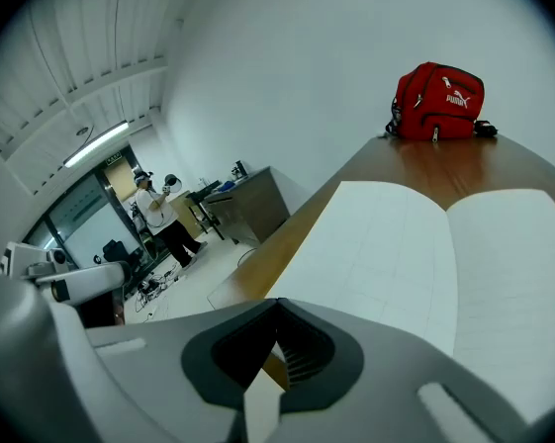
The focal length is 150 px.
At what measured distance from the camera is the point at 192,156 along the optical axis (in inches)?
91.84

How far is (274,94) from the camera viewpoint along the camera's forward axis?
87.1 cm

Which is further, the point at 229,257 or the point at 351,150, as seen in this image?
the point at 229,257

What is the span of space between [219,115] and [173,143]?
2061 millimetres

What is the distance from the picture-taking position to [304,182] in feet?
3.960

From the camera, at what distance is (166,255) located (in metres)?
2.821

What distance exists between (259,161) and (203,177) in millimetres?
1655

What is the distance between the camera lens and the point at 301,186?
1255mm

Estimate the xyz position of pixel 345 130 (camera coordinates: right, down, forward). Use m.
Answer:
(0.392, -0.535, 0.754)

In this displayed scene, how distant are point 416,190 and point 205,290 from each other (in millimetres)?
1815

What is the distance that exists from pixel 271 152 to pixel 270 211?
20.96 inches

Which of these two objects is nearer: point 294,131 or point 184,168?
point 294,131

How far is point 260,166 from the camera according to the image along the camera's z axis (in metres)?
1.432

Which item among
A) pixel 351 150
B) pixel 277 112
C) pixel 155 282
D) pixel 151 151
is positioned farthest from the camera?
pixel 151 151

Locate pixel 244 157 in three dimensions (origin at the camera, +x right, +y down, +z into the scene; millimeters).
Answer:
(-344, -675, 1505)

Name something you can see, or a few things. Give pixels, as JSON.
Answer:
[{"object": "person", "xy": [159, 212]}]

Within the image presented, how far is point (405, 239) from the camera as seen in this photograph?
0.138 meters

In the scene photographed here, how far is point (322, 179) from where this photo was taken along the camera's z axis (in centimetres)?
108.0
